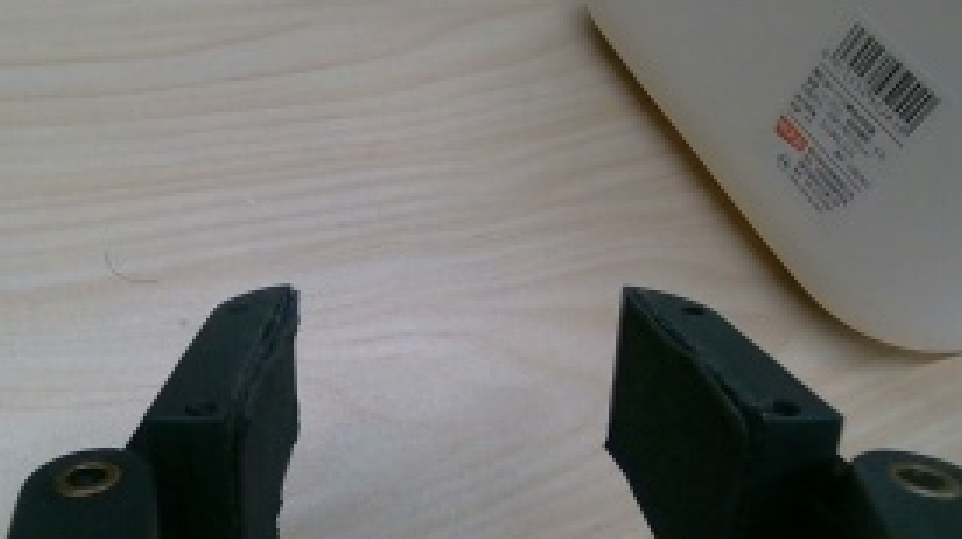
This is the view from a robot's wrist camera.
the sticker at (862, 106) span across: 33 mm
